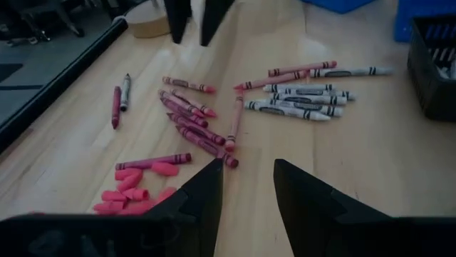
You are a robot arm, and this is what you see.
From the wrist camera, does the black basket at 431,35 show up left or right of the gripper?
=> Right.
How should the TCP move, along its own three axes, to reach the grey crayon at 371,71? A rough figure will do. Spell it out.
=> Fifteen centimetres to the right, three centimetres up and eighteen centimetres forward.
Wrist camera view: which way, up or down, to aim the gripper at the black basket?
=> Up.
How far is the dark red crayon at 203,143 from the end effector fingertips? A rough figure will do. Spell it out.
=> Thirteen centimetres.
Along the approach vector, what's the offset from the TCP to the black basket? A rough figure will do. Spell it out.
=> Sixteen centimetres.
